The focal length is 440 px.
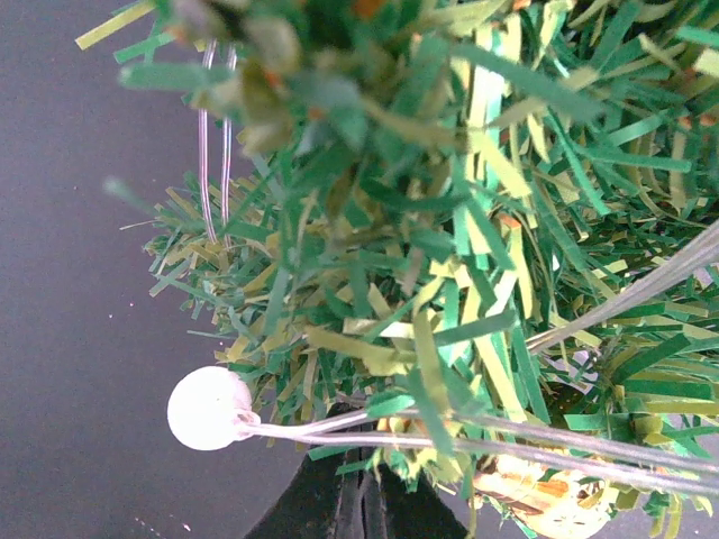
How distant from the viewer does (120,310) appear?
1.117ft

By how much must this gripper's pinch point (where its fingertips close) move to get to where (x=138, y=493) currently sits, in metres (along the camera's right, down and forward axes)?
(-0.168, 0.133, 0.232)

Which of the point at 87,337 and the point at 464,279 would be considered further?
the point at 87,337

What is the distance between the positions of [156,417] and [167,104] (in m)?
0.24

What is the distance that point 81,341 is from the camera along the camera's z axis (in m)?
0.35

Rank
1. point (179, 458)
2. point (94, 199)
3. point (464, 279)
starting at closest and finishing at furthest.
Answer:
point (464, 279) → point (179, 458) → point (94, 199)

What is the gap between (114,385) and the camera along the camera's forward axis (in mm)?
338

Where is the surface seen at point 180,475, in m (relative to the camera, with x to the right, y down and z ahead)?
(-0.133, 0.150, 0.323)

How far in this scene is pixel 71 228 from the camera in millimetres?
353

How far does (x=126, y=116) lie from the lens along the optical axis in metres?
0.35

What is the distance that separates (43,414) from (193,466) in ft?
0.45

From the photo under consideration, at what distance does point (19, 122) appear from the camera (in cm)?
36.9

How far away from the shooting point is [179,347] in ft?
1.08

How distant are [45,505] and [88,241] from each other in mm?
210

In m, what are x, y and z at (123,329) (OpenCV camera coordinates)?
(-0.184, 0.044, 0.339)

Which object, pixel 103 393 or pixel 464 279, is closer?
pixel 464 279

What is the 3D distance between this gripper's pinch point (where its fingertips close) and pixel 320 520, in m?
0.04

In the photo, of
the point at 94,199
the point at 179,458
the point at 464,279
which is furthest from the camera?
the point at 94,199

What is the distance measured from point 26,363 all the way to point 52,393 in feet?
0.11

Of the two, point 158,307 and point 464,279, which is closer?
point 464,279

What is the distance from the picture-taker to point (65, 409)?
345mm

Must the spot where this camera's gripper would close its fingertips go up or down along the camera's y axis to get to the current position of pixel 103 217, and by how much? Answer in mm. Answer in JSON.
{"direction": "up", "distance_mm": 78}

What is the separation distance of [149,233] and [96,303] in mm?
72

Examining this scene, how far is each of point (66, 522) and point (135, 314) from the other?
170mm

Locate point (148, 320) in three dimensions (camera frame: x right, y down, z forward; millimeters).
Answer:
(-162, 36, 335)

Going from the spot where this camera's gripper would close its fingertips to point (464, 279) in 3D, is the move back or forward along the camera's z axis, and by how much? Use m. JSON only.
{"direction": "back", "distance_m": 0.028}

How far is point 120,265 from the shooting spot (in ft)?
1.12
